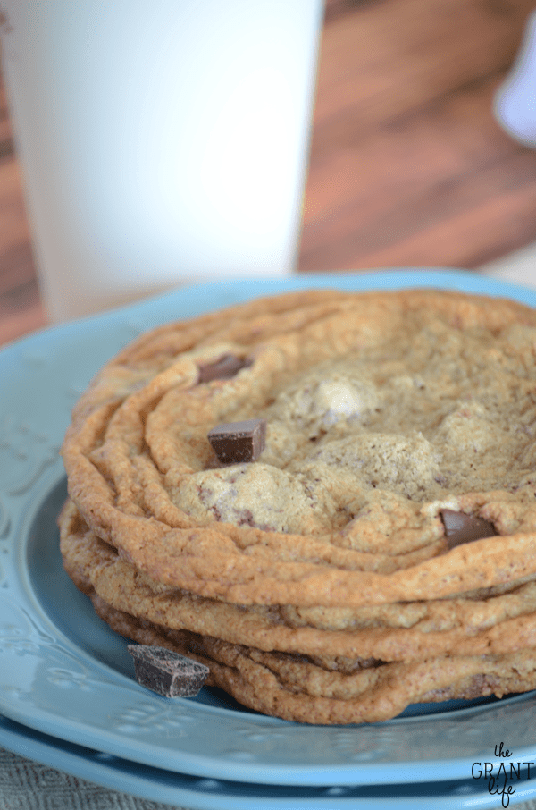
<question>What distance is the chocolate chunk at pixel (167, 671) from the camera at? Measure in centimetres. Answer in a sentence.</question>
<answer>It's 21.5 cm away.</answer>
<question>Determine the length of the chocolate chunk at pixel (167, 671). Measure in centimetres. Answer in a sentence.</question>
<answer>It's 1.4 cm long.</answer>
